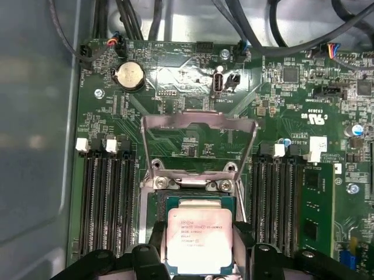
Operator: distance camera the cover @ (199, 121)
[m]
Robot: 0.171 m
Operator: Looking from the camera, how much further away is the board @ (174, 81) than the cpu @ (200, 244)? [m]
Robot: 0.024 m
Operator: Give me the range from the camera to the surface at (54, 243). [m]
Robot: 0.157 m
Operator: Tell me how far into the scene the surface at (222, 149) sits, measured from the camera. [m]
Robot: 0.175 m
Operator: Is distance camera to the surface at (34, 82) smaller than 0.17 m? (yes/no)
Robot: yes
